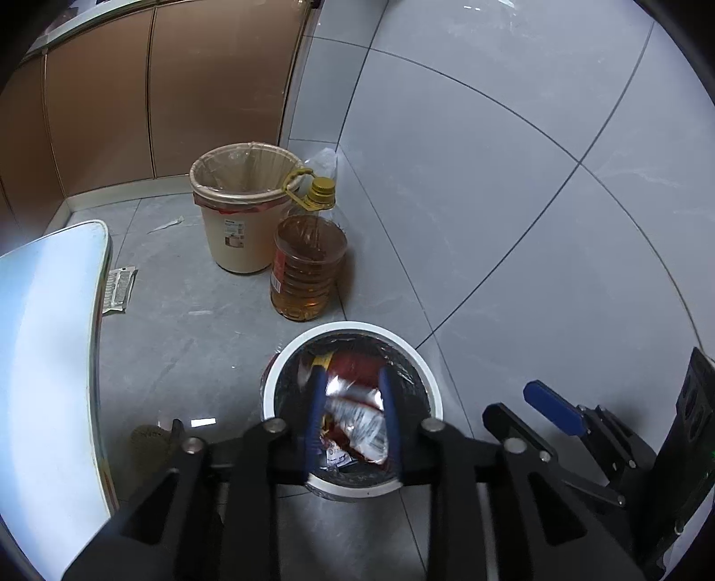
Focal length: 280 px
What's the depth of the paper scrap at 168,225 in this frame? Roughly 0.719 meters
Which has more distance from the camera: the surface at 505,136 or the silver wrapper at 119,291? The silver wrapper at 119,291
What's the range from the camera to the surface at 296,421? Roughly 0.082 meters
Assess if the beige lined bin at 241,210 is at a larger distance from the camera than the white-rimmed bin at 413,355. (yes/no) Yes
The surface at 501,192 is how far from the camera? Roughly 0.248 meters
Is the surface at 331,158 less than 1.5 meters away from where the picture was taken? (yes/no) Yes
